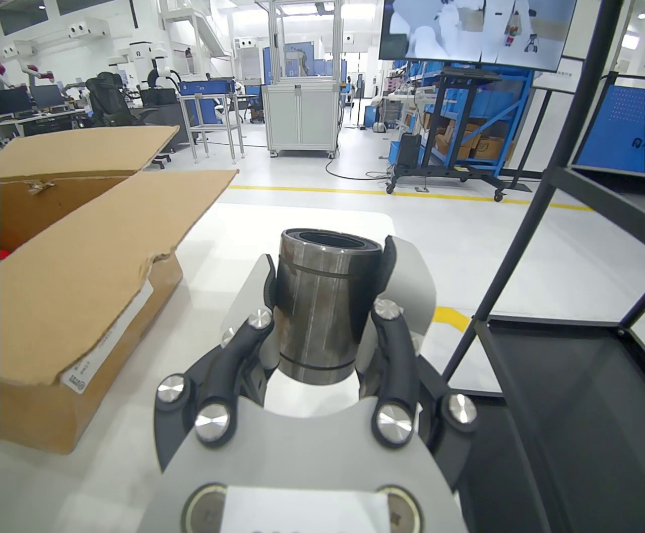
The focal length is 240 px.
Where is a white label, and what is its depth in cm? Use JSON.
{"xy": [254, 510], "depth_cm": 4.5}
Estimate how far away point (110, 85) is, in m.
2.73
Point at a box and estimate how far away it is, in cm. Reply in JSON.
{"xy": [92, 232], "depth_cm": 16.7}
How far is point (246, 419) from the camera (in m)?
0.06
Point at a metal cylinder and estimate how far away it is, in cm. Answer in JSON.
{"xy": [325, 291], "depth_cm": 9.6}
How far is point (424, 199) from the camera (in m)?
2.18
